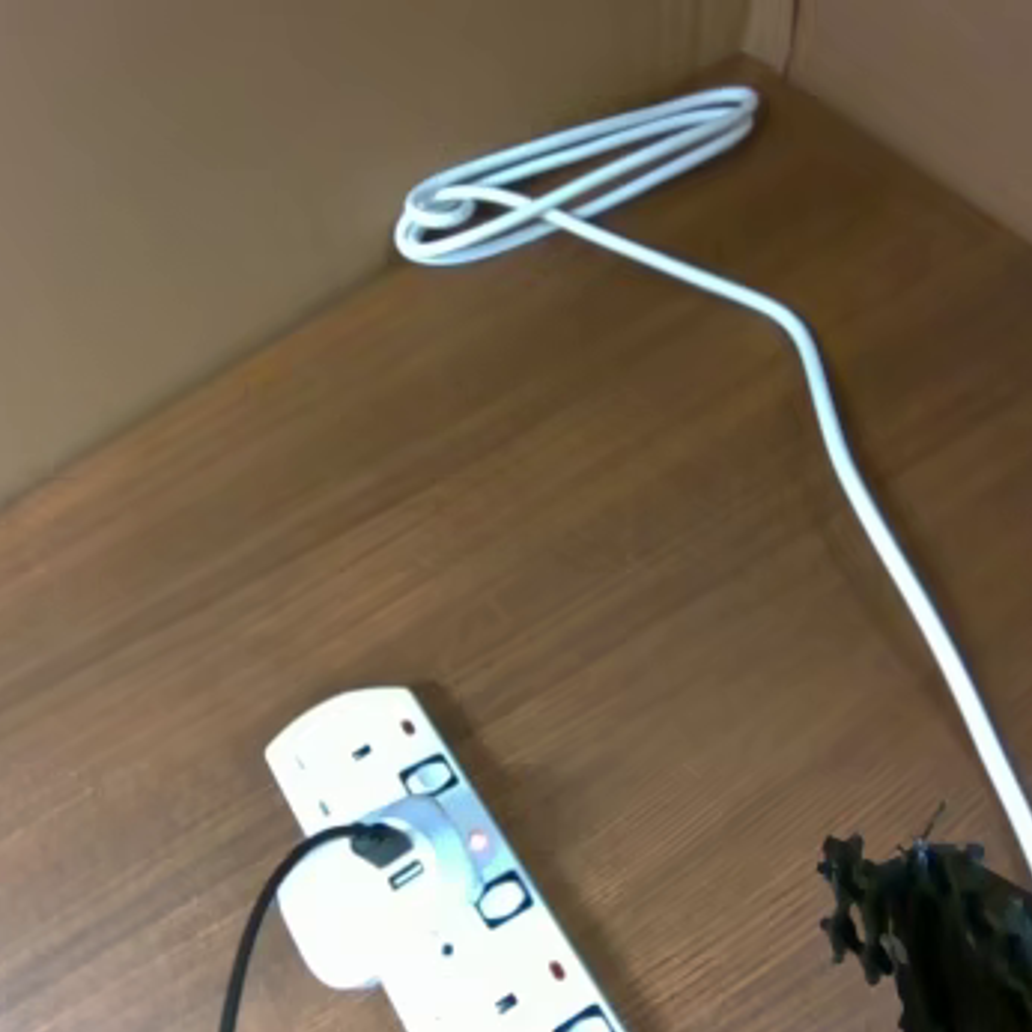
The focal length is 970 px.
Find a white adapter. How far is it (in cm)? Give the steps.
Location: (430, 926)
Edges: (329, 982), (521, 862)
Size in the image = √((521 − 329)² + (982 − 862)²) = 226 px
True size ≈ 8.3 cm
Distance = focal length × true size / size in the image = 970 × 8.3 / 226 = 35.6 cm
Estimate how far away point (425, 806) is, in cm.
35.1
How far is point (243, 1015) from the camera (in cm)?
37.8
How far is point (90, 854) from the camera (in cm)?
42.0
